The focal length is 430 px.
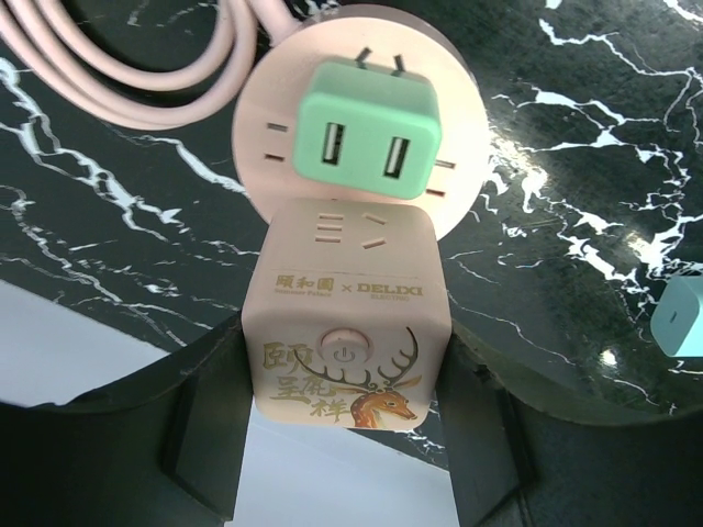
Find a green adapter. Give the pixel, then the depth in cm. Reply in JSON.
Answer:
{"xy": [368, 126], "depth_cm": 11.6}

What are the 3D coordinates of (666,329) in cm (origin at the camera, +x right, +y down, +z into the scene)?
(16.9, 3.4, 22.8)

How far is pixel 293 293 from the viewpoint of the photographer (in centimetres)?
11.2

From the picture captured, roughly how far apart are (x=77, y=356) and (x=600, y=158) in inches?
13.73

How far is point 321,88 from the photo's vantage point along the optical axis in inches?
4.56

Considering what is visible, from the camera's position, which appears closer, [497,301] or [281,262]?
[281,262]

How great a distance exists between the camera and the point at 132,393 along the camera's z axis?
7.6 cm

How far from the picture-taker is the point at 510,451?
78 mm

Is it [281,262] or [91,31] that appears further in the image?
[91,31]

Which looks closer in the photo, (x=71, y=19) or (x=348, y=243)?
(x=348, y=243)

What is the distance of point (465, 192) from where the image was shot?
0.553 ft

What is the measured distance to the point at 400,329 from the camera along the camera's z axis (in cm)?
11.1

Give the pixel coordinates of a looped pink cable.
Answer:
(132, 77)

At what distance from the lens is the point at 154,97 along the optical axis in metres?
0.186

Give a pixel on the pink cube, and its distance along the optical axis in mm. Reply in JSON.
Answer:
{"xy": [346, 329], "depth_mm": 111}

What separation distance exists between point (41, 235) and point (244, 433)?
7.72 inches

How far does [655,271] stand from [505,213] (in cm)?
9.0

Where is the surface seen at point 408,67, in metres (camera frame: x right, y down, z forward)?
(0.019, -0.068, 0.144)

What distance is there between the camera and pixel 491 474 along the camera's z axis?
0.088 metres

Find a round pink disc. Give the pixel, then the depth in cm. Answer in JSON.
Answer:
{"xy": [467, 132], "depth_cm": 15.5}

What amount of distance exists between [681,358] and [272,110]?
0.279 m
